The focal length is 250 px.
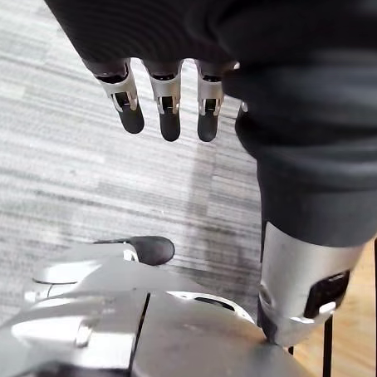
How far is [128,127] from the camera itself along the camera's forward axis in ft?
0.616

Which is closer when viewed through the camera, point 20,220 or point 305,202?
point 305,202

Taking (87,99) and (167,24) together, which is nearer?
(167,24)

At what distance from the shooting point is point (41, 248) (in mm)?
560

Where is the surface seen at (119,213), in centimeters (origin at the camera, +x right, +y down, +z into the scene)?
(-16.6, 6.1, 60.4)

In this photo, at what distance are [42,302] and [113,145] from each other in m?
0.543

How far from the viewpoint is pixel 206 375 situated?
82mm

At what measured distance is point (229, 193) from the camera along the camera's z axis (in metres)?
0.703

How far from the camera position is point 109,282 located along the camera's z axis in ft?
0.628

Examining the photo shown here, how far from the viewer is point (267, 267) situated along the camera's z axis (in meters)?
0.083

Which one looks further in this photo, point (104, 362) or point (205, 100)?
point (205, 100)

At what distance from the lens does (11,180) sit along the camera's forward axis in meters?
0.573

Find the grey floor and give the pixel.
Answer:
(7, 158)

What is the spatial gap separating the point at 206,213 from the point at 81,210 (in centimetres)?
30.9

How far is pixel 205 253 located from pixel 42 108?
0.532 m

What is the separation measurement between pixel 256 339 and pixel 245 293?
0.591 metres

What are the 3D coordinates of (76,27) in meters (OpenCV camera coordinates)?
(-0.036, -0.052, 0.085)

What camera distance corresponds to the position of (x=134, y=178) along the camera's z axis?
0.638 m
